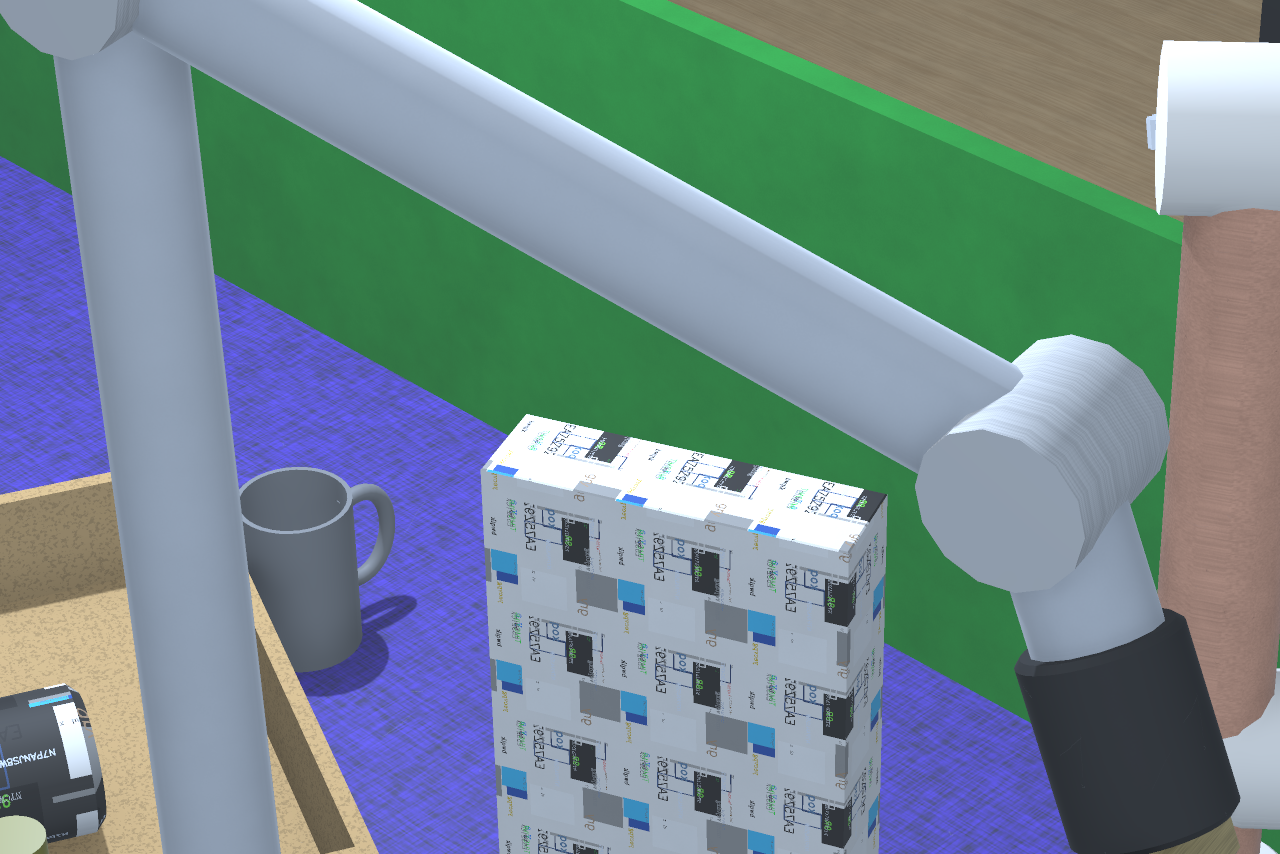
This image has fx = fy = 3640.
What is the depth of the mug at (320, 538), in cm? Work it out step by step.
Real size ≈ 11.6 cm
Edges: (312, 468), (335, 664)
Size in pixels = sqrt((335 - 312)^2 + (664 - 468)^2) = 197 px
Depth = focal length * real size / size in pixels = 3640 * 11.6 / 197 = 214.3 cm
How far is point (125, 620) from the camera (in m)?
2.19
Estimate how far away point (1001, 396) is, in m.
1.35
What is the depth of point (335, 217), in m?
2.56
